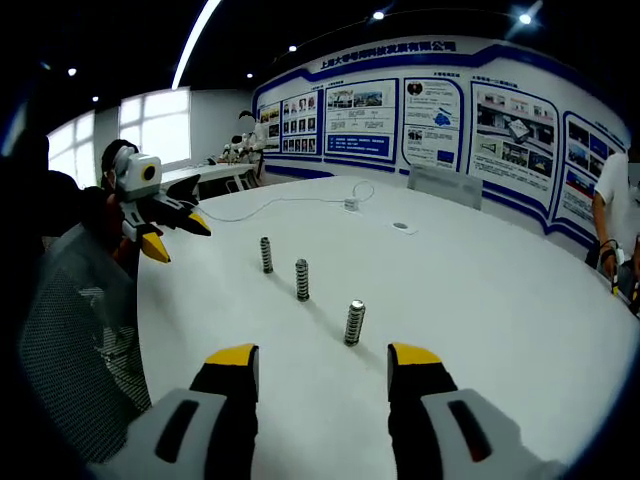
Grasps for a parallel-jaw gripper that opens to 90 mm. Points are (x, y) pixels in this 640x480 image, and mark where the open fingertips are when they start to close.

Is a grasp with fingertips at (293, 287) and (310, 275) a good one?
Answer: Yes

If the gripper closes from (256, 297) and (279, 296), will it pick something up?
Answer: No

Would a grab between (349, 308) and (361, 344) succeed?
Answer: Yes

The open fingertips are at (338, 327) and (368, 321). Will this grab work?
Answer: Yes

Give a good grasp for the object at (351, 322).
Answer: [[332, 320], [375, 330]]

